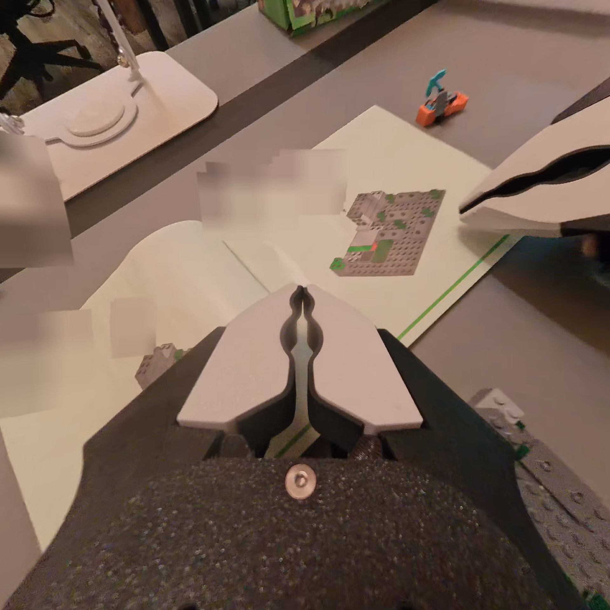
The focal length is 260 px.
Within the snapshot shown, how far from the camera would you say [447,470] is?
0.055 meters

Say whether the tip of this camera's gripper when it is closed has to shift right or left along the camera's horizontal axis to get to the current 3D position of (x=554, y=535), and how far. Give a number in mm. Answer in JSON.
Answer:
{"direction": "right", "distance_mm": 119}

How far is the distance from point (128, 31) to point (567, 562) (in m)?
2.885

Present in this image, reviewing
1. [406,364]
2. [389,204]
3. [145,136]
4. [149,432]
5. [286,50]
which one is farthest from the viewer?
[286,50]

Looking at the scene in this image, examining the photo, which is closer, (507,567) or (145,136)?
(507,567)

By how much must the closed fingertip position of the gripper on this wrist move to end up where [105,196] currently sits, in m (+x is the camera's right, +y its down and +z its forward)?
(-0.185, -0.092, 0.095)

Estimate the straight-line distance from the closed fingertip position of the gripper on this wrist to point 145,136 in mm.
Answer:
255

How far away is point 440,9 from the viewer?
11.76 inches

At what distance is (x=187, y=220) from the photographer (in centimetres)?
19.8

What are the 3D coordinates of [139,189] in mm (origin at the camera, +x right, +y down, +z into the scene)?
(-154, -107, 238)

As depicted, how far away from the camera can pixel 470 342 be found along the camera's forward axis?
161mm

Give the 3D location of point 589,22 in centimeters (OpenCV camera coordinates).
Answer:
(29.3, -29.1, 26.3)

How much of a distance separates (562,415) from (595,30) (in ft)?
1.274

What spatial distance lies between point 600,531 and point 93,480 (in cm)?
20.7

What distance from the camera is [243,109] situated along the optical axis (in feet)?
0.874

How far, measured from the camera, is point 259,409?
0.066 metres

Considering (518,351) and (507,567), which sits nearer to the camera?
(507,567)

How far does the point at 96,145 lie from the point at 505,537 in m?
0.385

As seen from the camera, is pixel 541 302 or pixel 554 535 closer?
pixel 554 535

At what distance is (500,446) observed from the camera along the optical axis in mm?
122

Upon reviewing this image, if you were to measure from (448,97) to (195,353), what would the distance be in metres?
0.282

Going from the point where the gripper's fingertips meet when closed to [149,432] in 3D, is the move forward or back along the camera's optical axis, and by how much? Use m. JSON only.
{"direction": "back", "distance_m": 0.083}

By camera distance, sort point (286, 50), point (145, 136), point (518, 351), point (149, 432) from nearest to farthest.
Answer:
1. point (149, 432)
2. point (518, 351)
3. point (145, 136)
4. point (286, 50)

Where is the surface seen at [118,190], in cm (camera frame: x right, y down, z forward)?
(-17.5, -10.7, 24.0)

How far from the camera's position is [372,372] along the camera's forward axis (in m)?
0.078

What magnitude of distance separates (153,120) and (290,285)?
0.279 metres

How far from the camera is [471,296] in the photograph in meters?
0.172
